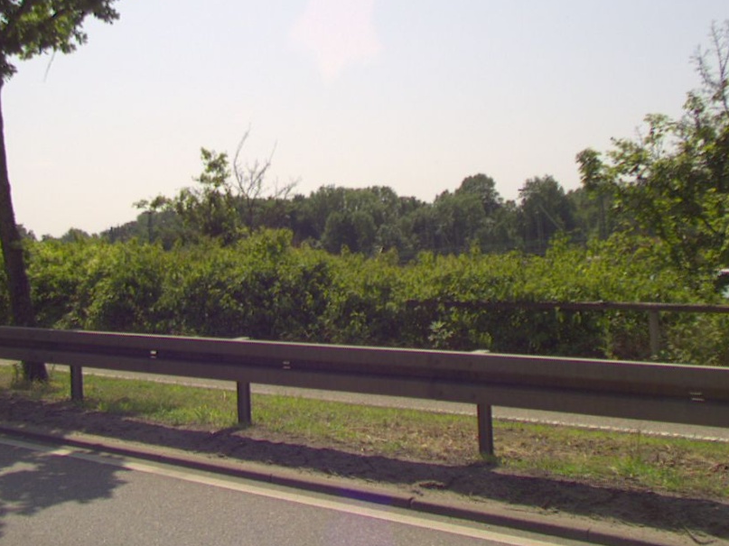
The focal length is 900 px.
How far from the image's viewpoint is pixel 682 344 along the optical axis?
919 centimetres

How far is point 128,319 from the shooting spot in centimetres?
1297

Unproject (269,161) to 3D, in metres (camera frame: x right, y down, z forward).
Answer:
(-2.23, -2.51, 20.58)

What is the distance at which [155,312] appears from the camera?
12.6 metres

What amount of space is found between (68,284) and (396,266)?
535 centimetres

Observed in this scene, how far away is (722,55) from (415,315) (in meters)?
5.06

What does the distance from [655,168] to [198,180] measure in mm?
11294

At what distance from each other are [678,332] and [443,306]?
2.38 meters

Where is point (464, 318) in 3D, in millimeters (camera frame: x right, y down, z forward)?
(1054, 473, 10126)

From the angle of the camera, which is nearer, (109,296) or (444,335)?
(444,335)

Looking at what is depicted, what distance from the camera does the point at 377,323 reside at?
37.0 feet

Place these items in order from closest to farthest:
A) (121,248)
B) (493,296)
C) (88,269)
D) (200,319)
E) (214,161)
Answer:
(493,296)
(200,319)
(88,269)
(121,248)
(214,161)

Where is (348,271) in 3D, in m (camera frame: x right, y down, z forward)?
(-0.25, -0.03, 12.07)

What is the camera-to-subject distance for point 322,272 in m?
11.6

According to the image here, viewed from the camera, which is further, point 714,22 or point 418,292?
point 714,22

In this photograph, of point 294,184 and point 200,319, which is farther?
point 294,184

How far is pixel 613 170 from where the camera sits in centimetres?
1181

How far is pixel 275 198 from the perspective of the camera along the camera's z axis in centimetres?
2072

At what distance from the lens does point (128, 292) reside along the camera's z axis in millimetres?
12984

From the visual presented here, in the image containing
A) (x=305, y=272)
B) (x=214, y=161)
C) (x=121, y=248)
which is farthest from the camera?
(x=214, y=161)

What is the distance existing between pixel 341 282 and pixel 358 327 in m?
0.72

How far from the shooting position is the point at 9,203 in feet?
30.1

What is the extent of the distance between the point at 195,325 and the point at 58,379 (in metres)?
2.85
